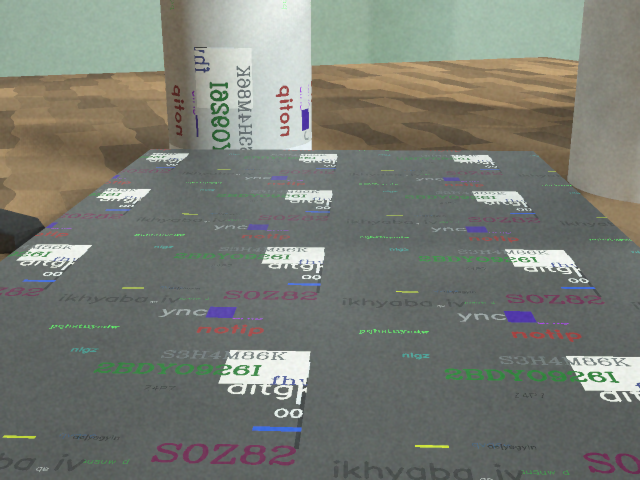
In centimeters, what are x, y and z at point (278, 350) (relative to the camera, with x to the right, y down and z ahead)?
(-0.7, 1.7, 12.2)

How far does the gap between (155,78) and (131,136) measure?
11.67 inches

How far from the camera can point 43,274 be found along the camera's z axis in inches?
6.15

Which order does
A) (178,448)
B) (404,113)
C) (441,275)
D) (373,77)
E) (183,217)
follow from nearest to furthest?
(178,448) < (441,275) < (183,217) < (404,113) < (373,77)

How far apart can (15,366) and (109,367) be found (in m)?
0.01

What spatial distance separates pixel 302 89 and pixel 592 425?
0.21 m

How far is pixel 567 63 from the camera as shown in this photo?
81.2 cm

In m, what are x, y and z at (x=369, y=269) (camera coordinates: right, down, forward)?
(0.010, 0.006, 0.158)

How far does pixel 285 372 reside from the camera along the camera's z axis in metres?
0.12

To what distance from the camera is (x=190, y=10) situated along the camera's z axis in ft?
0.90

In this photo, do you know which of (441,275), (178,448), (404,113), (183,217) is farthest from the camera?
(404,113)

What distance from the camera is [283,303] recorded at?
14.1 centimetres

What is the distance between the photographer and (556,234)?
18.0 cm

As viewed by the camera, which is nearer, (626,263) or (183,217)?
(626,263)

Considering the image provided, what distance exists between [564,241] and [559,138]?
23.6 cm

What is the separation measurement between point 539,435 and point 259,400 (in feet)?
0.12

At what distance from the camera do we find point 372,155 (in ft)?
0.88

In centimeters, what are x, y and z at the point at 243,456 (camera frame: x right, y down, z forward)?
(-0.9, 2.6, 9.4)

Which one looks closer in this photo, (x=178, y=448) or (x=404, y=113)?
(x=178, y=448)

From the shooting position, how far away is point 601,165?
28.0cm

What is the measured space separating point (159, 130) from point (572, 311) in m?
0.32

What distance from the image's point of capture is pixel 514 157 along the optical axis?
26.5cm

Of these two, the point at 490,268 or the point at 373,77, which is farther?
the point at 373,77
